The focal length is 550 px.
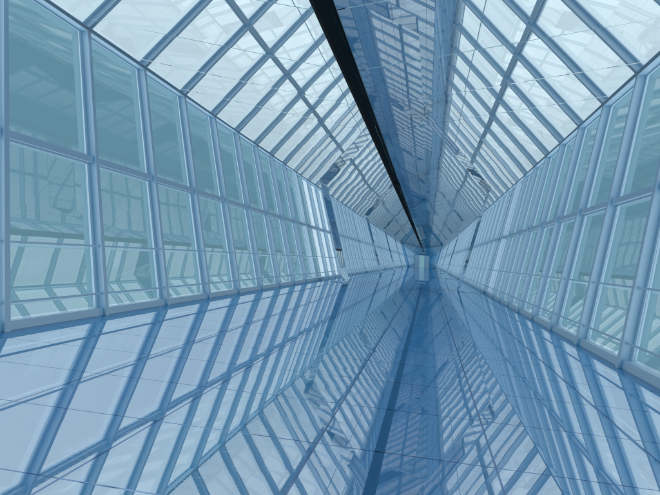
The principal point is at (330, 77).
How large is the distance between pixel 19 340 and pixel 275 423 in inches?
138

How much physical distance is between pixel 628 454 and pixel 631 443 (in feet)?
0.95

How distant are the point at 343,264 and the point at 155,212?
51.9 ft

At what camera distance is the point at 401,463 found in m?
2.97

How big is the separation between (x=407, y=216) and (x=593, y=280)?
82.5 ft

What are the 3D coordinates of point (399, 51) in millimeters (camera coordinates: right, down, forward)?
(916, -346, 7211)

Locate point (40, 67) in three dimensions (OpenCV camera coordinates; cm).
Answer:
(-2401, -84, 4523)

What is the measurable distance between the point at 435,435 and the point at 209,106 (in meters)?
11.1

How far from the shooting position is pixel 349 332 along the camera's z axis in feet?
26.2

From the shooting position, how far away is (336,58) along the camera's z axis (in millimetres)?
7366

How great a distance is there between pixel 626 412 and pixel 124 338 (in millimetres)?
5031

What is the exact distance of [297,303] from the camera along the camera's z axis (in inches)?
464

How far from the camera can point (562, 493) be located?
2.74 m

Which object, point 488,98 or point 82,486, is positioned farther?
point 488,98

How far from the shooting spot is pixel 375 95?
8.95 meters

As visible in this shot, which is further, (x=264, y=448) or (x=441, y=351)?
(x=441, y=351)

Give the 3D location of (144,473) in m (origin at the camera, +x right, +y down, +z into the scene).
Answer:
(-0.88, 1.89, 2.60)

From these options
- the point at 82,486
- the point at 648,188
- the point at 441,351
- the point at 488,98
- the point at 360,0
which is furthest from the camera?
the point at 488,98

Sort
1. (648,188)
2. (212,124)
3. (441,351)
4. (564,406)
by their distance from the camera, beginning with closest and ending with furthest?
(564,406)
(441,351)
(648,188)
(212,124)

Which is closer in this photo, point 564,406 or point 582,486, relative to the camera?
point 582,486

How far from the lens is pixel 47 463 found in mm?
2639

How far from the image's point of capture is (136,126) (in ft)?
127

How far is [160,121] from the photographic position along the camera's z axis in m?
38.2
